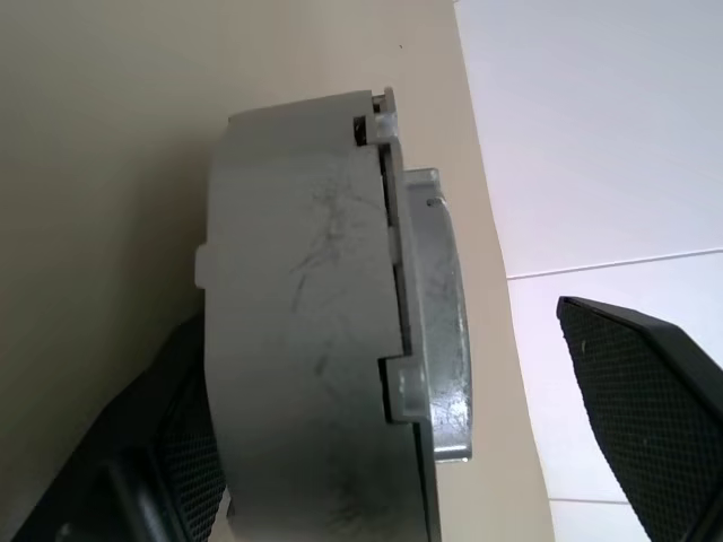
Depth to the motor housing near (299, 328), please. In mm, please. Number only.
63
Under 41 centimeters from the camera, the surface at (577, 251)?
Nope.
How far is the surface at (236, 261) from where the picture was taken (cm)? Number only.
6.5
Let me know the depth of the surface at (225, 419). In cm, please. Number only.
6.2
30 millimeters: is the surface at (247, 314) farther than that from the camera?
Yep.
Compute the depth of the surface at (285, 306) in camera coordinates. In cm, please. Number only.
6.4
